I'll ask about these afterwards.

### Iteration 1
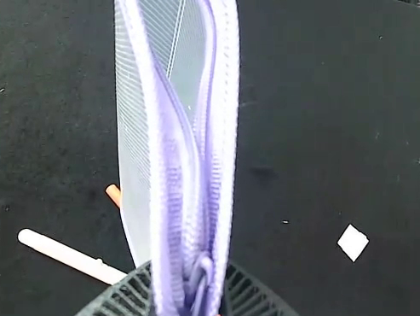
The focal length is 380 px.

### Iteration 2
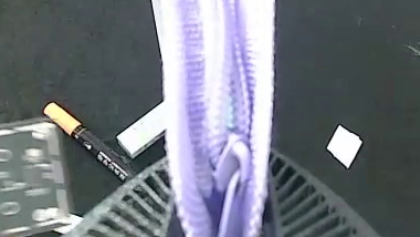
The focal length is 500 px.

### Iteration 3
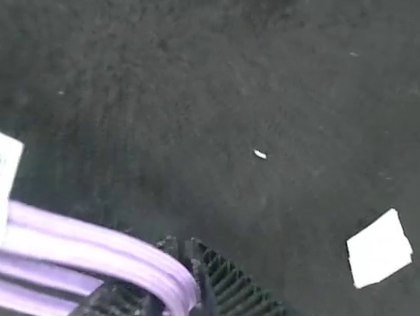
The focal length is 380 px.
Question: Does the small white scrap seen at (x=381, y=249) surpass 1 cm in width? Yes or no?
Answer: yes

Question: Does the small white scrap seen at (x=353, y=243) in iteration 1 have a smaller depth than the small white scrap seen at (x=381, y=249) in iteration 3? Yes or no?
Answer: no

